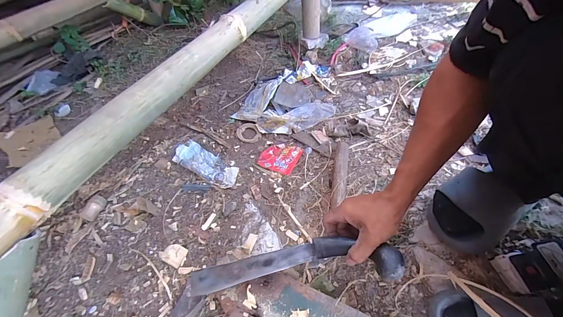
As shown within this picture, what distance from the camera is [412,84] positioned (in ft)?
2.798

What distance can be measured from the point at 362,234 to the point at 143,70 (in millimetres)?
1059

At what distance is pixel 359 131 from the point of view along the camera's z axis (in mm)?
721

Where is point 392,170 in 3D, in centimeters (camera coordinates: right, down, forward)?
(27.4, 2.9, 64.2)

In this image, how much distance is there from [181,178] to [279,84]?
43.4cm

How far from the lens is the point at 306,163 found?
0.694 meters

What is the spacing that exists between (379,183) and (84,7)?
1.363 metres

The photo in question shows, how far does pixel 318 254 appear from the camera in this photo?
420 millimetres

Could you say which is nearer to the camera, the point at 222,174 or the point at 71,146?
the point at 71,146

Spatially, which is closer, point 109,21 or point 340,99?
point 340,99

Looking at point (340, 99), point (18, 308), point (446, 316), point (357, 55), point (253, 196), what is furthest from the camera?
point (357, 55)

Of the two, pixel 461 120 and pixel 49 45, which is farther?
pixel 49 45

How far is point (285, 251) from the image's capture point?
443 mm

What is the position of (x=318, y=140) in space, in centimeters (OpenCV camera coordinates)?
(10.5, -5.1, 74.2)

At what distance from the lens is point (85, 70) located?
1.065 m

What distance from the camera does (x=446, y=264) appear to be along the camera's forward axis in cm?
47.0

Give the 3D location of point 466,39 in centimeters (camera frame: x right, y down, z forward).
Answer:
(21.7, -13.9, 30.4)

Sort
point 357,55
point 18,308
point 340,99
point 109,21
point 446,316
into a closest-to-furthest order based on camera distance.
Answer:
point 18,308 → point 446,316 → point 340,99 → point 357,55 → point 109,21

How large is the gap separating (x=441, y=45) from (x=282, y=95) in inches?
25.70

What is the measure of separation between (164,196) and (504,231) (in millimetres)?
732

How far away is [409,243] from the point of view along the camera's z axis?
508 mm

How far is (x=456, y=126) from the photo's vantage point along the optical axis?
346 mm

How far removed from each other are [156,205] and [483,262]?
0.692 metres
